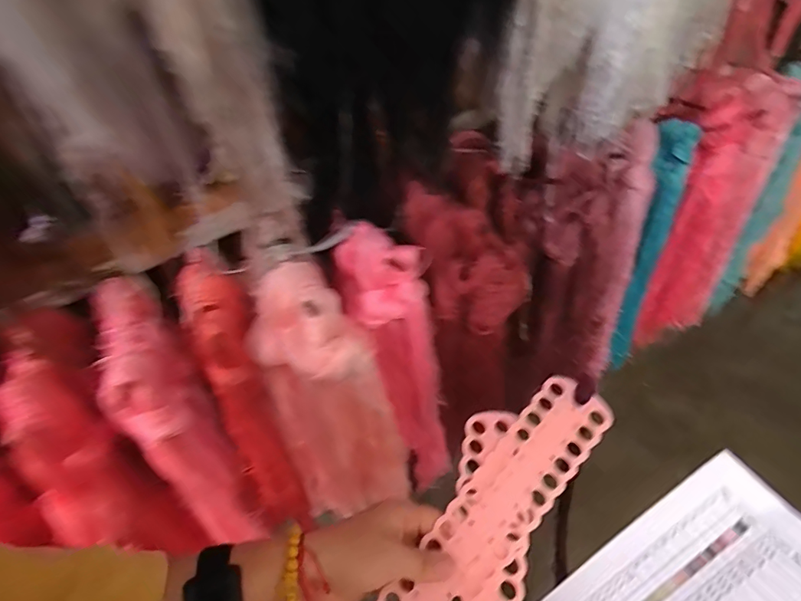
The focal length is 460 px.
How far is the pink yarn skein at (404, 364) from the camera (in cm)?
63.0
